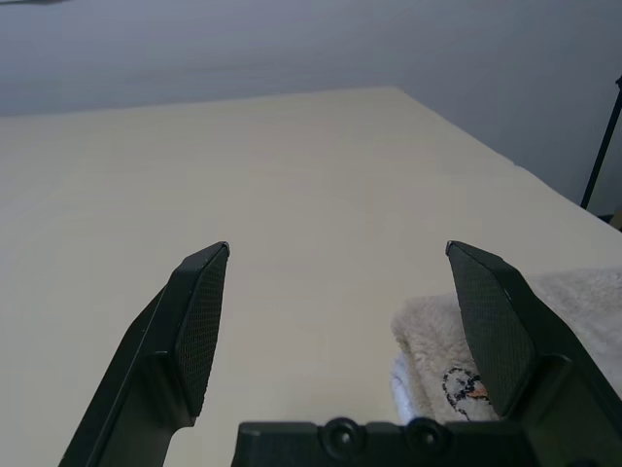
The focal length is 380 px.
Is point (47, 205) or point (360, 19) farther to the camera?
point (360, 19)

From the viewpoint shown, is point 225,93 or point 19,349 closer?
point 19,349

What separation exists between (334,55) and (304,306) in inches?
27.96

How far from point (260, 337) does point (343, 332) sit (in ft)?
0.191

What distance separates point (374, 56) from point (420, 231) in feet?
2.101

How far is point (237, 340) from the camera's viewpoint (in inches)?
10.58

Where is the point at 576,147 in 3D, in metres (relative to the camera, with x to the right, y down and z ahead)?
(0.770, -0.243, 1.075)

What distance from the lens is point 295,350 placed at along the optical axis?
0.258 m

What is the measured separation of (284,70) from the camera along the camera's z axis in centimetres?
83.8

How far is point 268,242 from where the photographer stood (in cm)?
36.0

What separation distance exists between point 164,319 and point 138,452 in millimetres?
26

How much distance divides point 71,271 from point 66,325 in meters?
0.064

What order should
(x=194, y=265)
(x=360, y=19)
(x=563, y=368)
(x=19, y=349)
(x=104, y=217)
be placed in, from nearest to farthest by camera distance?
(x=563, y=368) → (x=194, y=265) → (x=19, y=349) → (x=104, y=217) → (x=360, y=19)

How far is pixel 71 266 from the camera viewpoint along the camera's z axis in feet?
1.090

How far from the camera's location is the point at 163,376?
80 mm

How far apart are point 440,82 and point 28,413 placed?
0.965 meters

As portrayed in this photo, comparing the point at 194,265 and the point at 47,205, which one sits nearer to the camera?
the point at 194,265

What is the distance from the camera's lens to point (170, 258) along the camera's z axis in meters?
0.345

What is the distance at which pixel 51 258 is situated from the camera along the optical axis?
0.340m

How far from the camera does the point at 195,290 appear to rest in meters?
0.095

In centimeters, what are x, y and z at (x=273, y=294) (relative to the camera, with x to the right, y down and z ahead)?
(-2.6, 4.9, 30.5)

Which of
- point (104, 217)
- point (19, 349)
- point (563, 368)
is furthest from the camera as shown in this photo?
point (104, 217)

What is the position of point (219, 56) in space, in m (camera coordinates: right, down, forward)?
(-0.182, -0.370, 0.799)
